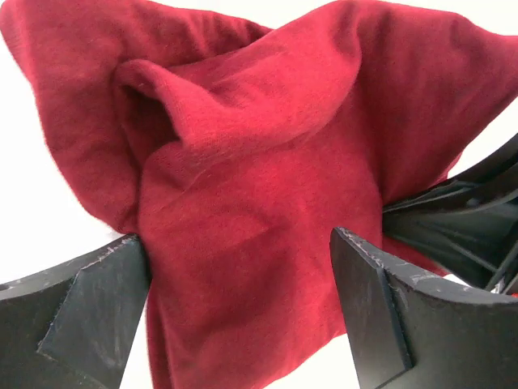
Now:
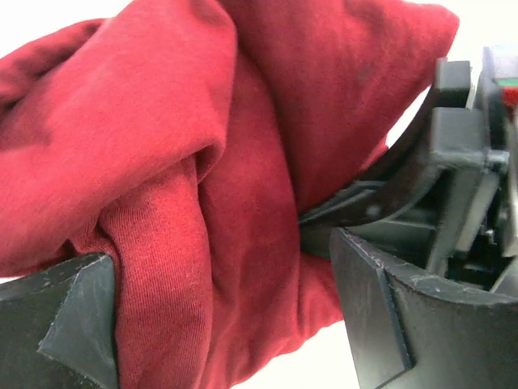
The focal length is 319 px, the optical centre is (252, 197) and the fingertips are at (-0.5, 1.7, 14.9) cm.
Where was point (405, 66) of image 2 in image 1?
[495, 88]
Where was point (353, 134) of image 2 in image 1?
[440, 141]
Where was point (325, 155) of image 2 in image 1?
[414, 157]
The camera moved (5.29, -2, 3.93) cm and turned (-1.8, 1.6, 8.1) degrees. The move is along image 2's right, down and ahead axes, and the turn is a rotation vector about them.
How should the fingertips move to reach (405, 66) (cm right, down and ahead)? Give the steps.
Same point in image 1: (495, 88)
Lens distortion: small
Without the rotation = (495, 88) rotated by (1.8, -1.6, -8.1) degrees = (466, 47)
Disparity in x = 466 − 405 = 61 px
Pixels from centre = 466 − 252 = 214 px
Depth = (focal length × move right − pixels from centre × move ahead) ÷ disparity = (319 × 5.29 − 214 × 3.93) ÷ 61 = (1687.51 − 841.02) ÷ 61 = 846.49 ÷ 61 = 13.9 cm
Right of the camera ≈ 6.8 cm
Down from the camera ≈ -5.8 cm
Offset = (right, down, depth) − fingertips = (6.8, -5.8, 13.9) − (-0.5, 1.7, 14.9) = (7.3, -7.5, -1.0) cm
Would the fingertips close on that exact spot? no
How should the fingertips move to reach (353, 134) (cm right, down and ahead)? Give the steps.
Same point in image 1: (440, 141)
Lens distortion: small
Without the rotation = (440, 141) rotated by (1.8, -1.6, -8.1) degrees = (419, 106)
Disparity in x = 419 − 353 = 66 px
Pixels from centre = 419 − 252 = 167 px
Depth = (focal length × move right − pixels from centre × move ahead) ÷ disparity = (319 × 5.29 − 167 × 3.93) ÷ 66 = (1687.51 − 656.31) ÷ 66 = 1031.2 ÷ 66 = 15.6 cm
Right of the camera = (x − centre x) × depth ÷ focal length = (353 − 252) × 15.6 ÷ 319 = 4.9 cm
Down from the camera = (y − centre y) × depth ÷ focal length = (134 − 197) × 15.6 ÷ 319 = -3.1 cm
Offset = (right, down, depth) − fingertips = (4.9, -3.1, 15.6) − (-0.5, 1.7, 14.9) = (5.4, -4.8, 0.7) cm
Would the fingertips close on that exact spot? no
